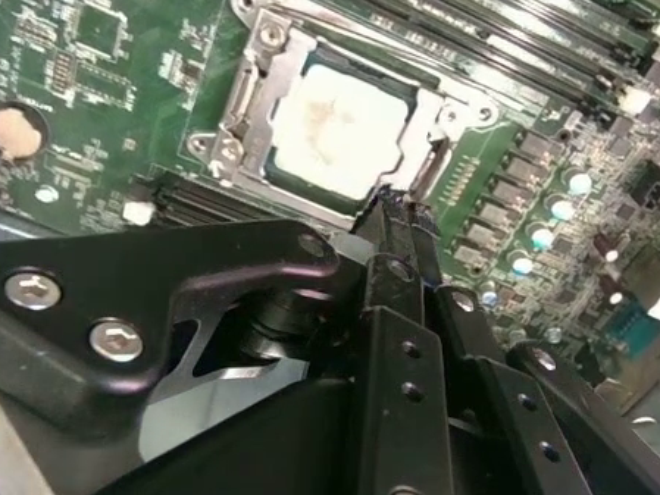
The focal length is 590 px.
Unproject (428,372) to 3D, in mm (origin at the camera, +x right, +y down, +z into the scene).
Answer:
(15, 19, 87)

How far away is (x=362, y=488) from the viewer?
0.205ft

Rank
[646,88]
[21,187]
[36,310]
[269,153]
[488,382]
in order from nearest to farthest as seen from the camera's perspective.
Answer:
[36,310] → [488,382] → [646,88] → [269,153] → [21,187]

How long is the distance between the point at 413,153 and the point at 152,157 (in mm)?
102

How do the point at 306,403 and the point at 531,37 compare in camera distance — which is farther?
the point at 531,37

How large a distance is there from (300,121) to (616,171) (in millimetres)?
124

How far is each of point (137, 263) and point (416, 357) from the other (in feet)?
0.144

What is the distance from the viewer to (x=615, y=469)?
0.093m

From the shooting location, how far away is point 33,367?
0.216 feet

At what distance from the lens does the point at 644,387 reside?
9.54 inches

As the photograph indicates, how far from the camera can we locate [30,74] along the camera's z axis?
0.720 feet

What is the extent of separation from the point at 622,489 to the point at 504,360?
1.22 inches

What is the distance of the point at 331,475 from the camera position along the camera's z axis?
71 millimetres

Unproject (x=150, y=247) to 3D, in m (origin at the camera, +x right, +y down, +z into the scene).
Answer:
(-0.027, 0.000, 0.088)

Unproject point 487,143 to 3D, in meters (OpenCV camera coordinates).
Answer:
(0.060, -0.040, 0.221)

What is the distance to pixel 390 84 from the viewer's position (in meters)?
0.208

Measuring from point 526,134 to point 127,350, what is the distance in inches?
7.16

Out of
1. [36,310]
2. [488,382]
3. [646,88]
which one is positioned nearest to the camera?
[36,310]

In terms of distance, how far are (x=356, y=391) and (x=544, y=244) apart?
172 millimetres

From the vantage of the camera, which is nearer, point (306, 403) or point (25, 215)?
point (306, 403)

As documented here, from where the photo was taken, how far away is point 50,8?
0.208m

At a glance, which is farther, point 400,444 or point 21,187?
point 21,187

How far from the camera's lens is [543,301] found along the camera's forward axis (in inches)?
10.07
